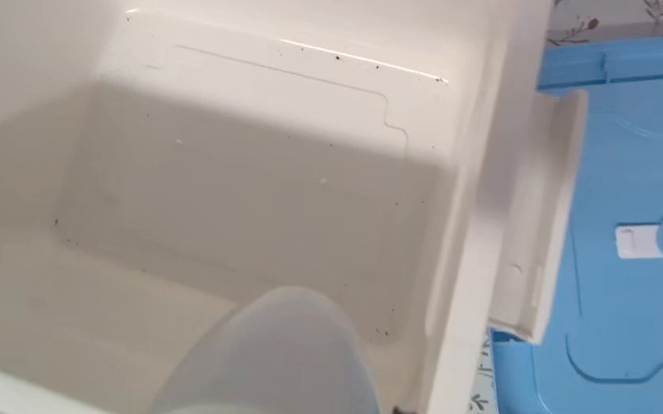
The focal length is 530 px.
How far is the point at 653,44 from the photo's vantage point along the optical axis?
0.32 meters

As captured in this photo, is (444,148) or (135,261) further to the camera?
(135,261)

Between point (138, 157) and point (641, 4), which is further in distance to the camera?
point (138, 157)

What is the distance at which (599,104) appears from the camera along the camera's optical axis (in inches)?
13.21

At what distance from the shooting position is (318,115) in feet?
1.24

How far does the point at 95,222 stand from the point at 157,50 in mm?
129

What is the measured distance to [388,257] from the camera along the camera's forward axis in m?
0.36

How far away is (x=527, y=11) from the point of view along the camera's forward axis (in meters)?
0.19

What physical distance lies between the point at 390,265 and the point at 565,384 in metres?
0.13

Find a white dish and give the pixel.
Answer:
(268, 380)

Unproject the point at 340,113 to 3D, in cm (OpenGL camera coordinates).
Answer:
(0.8, 6.4, -37.5)

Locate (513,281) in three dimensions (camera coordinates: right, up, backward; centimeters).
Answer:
(7.0, -2.6, -19.9)

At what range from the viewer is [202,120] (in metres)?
0.40

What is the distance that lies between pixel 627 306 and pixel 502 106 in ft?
0.68

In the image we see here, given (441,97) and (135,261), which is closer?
(441,97)

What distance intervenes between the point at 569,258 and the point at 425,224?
0.310 ft

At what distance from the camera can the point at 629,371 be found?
0.32 meters

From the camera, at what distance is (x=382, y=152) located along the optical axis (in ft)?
1.20
